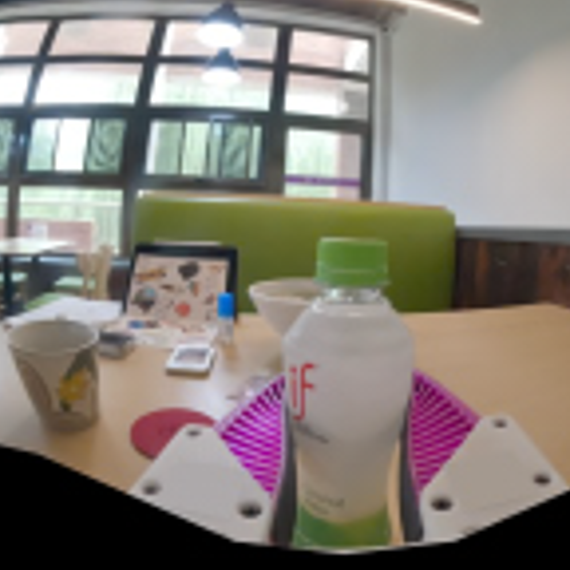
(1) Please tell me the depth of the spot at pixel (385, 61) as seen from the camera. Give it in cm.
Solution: 275.1 cm
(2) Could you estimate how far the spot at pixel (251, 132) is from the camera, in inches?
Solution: 117.0 in
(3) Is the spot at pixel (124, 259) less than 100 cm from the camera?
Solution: No
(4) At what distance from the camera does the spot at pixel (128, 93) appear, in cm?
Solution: 264.6 cm
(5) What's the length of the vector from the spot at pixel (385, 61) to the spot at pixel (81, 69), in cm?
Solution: 310.0 cm
